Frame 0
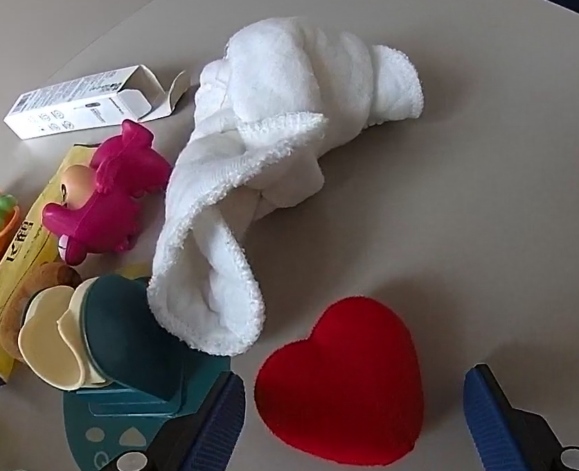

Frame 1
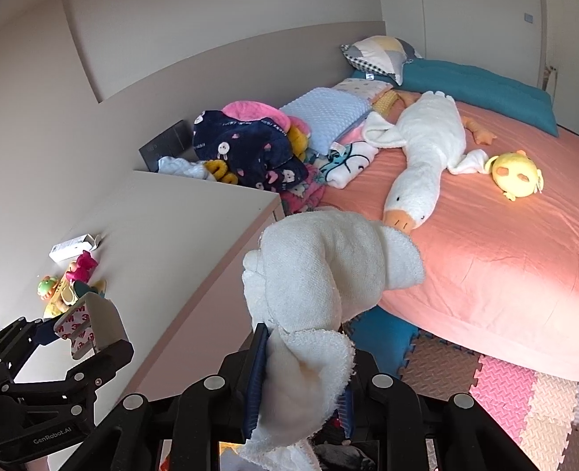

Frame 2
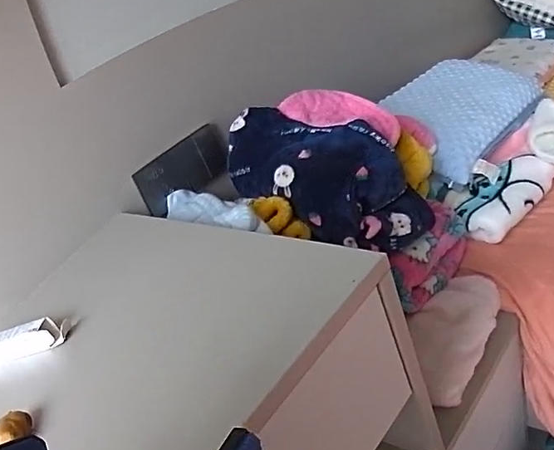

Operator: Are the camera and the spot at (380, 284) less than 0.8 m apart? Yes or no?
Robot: Yes.
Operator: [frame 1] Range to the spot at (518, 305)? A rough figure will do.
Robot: 0.54 m.
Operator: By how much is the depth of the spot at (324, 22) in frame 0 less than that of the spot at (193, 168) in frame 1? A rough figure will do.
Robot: 0.35 m.
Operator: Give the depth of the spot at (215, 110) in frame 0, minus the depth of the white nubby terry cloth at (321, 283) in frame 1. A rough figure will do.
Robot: 0.05 m.
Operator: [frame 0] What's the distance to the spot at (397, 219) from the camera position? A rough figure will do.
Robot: 0.15 m.
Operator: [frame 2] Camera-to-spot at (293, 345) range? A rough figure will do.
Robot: 0.38 m.
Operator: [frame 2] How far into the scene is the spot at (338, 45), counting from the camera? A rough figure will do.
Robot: 1.08 m.
